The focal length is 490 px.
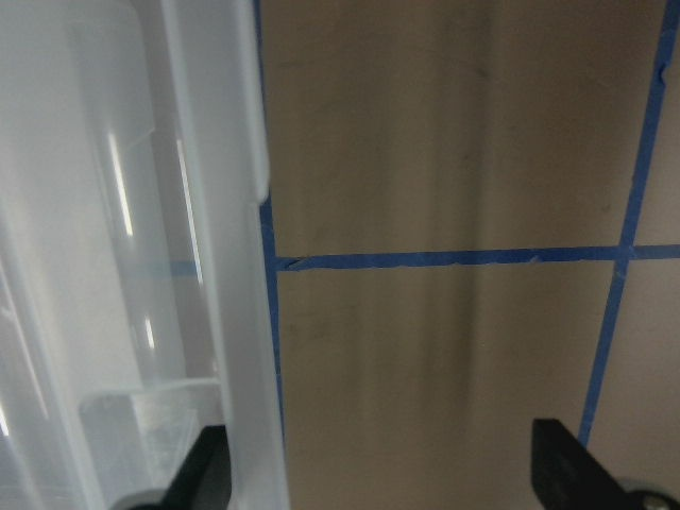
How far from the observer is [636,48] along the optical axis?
28.5cm

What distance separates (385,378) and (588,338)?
149 millimetres

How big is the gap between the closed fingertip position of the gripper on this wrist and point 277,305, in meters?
0.178

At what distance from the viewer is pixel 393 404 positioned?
363 mm

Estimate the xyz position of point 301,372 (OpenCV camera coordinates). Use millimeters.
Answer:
(-29, 83, 348)

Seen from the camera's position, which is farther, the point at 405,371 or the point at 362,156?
the point at 405,371

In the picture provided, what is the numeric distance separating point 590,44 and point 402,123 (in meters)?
0.116

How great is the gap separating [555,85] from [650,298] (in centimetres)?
16.9

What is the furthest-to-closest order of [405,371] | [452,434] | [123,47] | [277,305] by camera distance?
1. [452,434]
2. [405,371]
3. [277,305]
4. [123,47]

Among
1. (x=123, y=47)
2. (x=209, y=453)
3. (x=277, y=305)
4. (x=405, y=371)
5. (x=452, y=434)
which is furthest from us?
(x=452, y=434)

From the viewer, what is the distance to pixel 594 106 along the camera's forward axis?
296 mm

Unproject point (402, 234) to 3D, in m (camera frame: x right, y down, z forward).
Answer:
(0.038, -0.013, 0.316)

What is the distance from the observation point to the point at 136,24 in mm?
261

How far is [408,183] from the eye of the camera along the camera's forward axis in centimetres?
30.4

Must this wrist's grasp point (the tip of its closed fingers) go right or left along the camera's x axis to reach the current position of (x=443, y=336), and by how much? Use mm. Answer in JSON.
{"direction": "right", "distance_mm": 59}

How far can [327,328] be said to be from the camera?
337 mm

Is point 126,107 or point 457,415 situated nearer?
point 126,107

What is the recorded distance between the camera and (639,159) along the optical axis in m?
0.310

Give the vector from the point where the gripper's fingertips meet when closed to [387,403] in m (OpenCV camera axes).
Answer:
(0.021, 0.051, 0.202)

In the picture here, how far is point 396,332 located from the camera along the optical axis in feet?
1.120

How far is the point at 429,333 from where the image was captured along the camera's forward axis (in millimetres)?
344

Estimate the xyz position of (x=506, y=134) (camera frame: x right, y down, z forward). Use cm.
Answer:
(9.9, -7.3, 29.8)

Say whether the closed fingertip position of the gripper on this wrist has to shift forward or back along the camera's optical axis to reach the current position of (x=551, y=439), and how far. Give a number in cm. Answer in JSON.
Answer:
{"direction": "back", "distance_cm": 2.8}

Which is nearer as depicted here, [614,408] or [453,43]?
[453,43]

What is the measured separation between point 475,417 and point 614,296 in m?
0.132

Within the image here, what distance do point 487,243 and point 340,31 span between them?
0.158 m

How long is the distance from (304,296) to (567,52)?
21.6 centimetres
